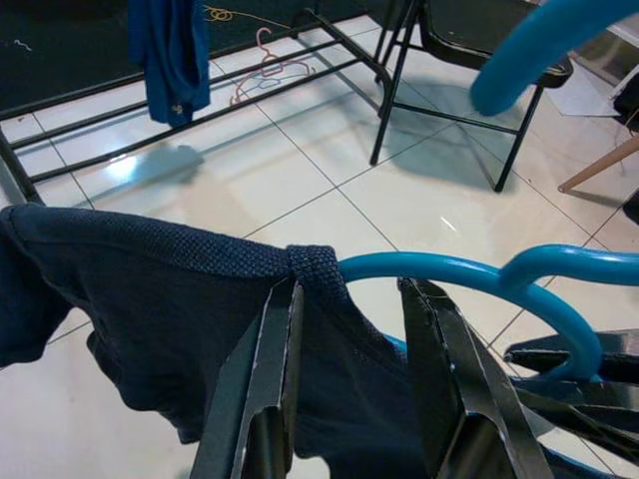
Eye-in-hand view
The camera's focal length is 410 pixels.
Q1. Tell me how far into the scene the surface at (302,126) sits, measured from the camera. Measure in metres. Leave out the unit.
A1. 1.162

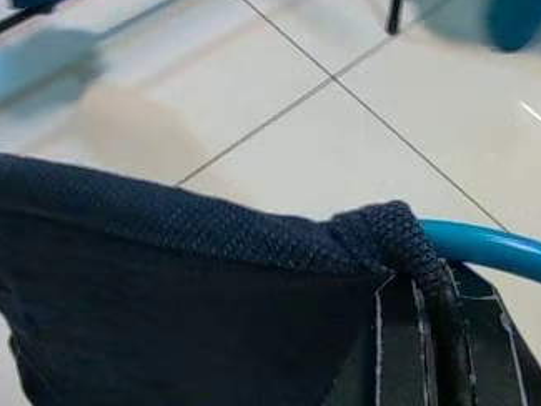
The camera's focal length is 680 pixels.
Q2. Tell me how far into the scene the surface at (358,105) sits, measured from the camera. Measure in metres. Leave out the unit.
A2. 1.029

